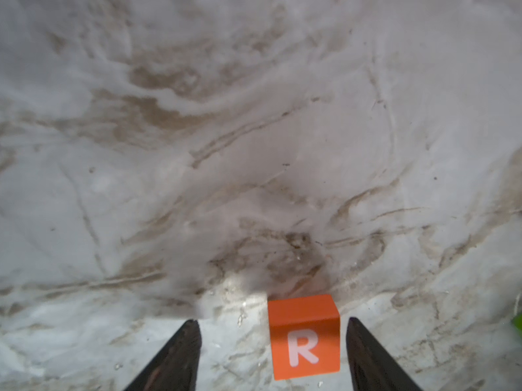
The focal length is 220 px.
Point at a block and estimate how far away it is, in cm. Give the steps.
Pixel: (305, 318)
Opposite edges: (270, 340), (339, 333)
Size in pixels = sqrt((339 - 270)^2 + (340 - 333)^2) = 69 px
True size: about 2.9 cm
Depth = focal length * true size / size in pixels = 220 * 2.9 / 69 = 9.2 cm
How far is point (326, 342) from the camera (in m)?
0.093
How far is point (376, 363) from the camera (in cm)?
6.8
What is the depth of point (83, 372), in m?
0.106
